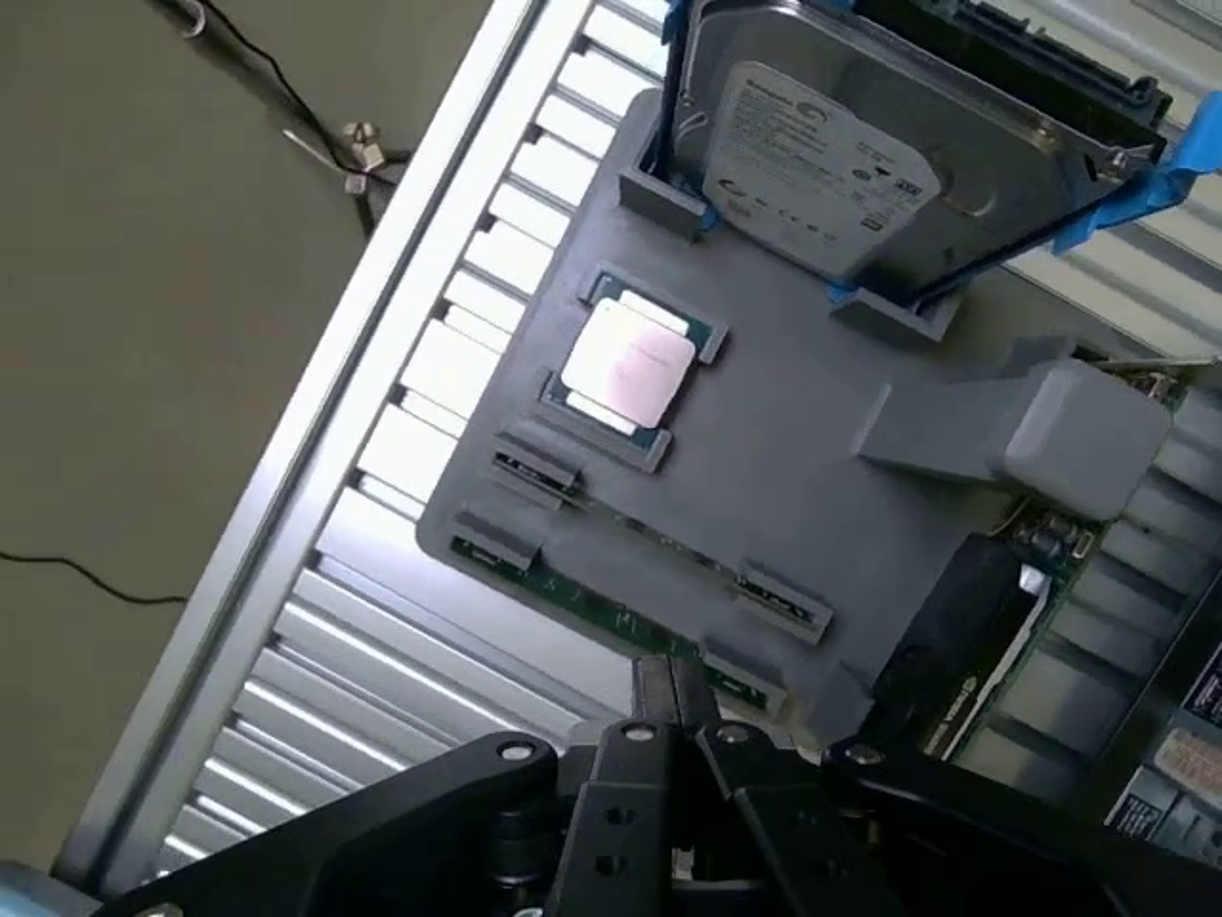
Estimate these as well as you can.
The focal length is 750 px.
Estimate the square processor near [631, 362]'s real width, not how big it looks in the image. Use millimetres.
43 mm

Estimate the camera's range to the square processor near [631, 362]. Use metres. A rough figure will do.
0.29 m

